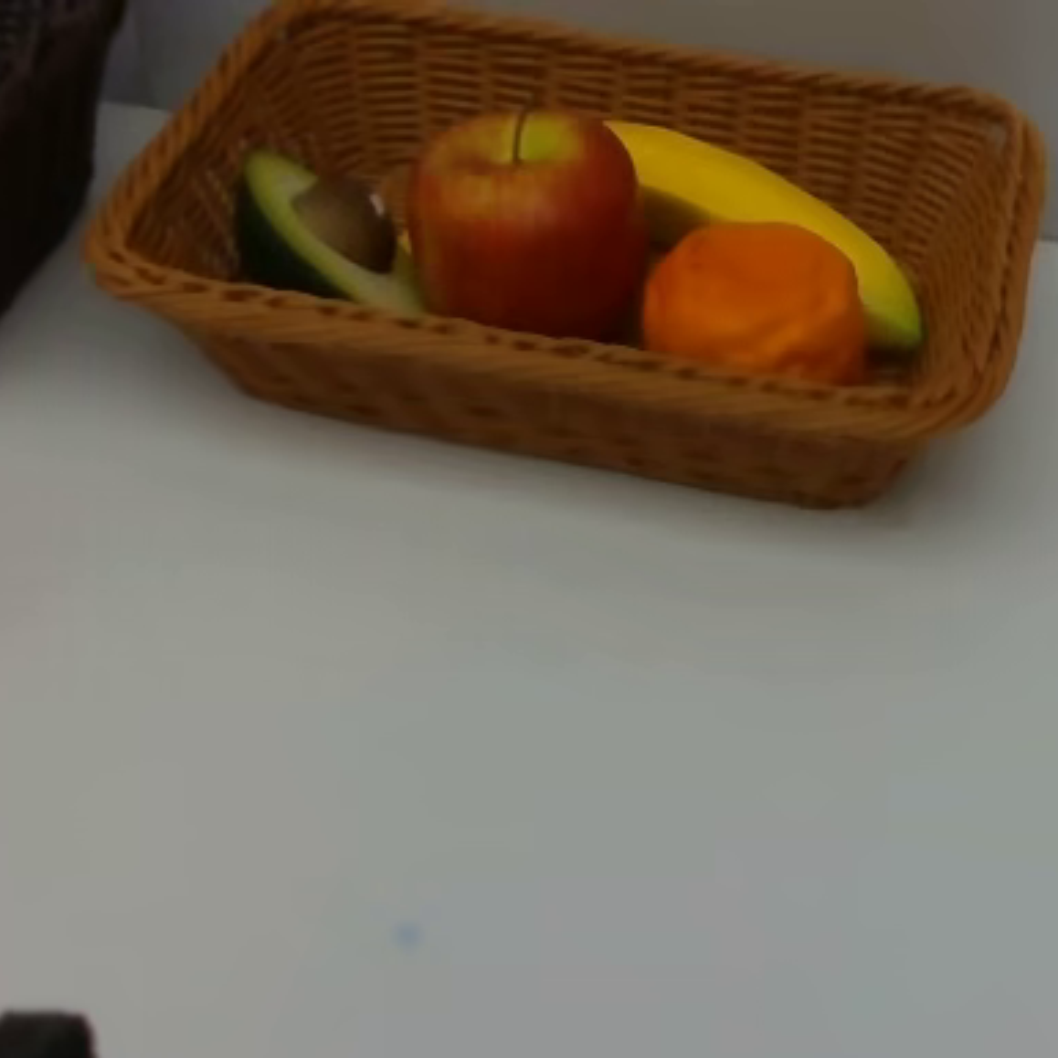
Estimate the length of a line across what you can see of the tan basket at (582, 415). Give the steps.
Actual span ≈ 29.2 cm
Opposite edges: (127, 171), (1022, 321)
Span in pixels = √((1022 - 127)² + (321 - 171)²) = 907 px
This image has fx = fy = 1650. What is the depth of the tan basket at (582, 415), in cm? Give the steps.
Depth = focal length · actual span / span in pixels = 1650 · 29.2 / 907 = 53.1 cm
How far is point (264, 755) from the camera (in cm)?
47.4
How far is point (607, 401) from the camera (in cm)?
51.2
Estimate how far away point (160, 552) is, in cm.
52.6
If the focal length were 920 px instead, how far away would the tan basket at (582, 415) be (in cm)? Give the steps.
Depth = focal length · actual span / span in pixels = 920 · 29.2 / 907 = 29.6 cm
